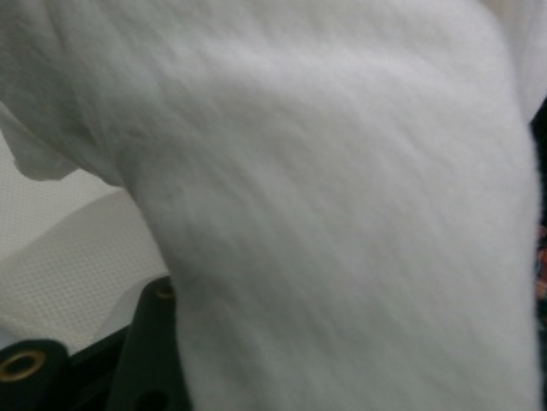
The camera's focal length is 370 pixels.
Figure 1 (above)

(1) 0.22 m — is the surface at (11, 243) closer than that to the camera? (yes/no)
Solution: No
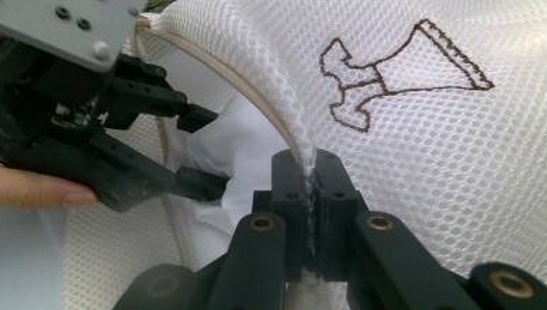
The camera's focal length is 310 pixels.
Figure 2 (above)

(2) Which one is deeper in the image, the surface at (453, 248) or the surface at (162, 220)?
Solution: The surface at (162, 220)
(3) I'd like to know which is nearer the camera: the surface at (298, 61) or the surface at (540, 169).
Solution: The surface at (540, 169)
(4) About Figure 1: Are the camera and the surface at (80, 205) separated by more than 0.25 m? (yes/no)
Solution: Yes
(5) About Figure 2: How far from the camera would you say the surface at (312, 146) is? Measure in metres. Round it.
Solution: Roughly 0.10 m
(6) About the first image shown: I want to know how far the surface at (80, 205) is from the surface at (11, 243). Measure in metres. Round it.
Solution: Roughly 0.07 m
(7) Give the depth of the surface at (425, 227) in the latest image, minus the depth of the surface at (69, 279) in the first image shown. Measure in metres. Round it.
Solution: -0.19 m
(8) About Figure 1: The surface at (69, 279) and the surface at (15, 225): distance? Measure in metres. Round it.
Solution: Roughly 0.09 m
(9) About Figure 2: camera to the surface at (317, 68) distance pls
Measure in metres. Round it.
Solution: Roughly 0.15 m
